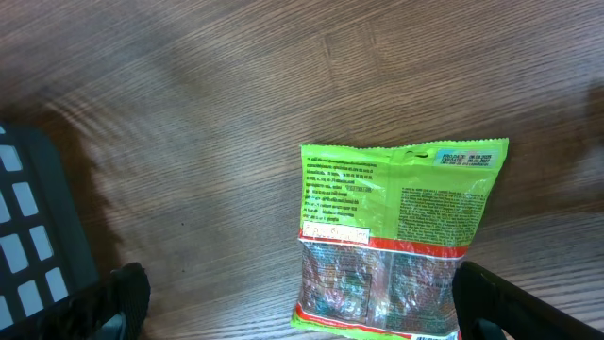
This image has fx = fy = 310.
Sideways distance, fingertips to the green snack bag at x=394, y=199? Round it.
3 inches right

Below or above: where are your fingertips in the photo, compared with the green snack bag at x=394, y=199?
below

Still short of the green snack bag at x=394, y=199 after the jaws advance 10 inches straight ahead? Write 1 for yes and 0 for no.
0

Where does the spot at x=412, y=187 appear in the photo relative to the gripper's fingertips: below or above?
above

